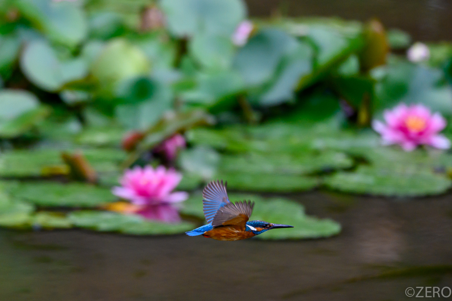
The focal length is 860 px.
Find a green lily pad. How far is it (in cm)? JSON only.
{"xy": [125, 223], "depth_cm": 145.3}
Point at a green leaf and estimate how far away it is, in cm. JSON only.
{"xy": [274, 216], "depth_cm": 148.5}
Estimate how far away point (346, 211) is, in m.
1.577
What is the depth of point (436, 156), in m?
1.921
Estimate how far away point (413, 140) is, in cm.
200.5
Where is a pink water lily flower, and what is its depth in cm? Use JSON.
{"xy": [152, 191], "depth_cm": 155.9}
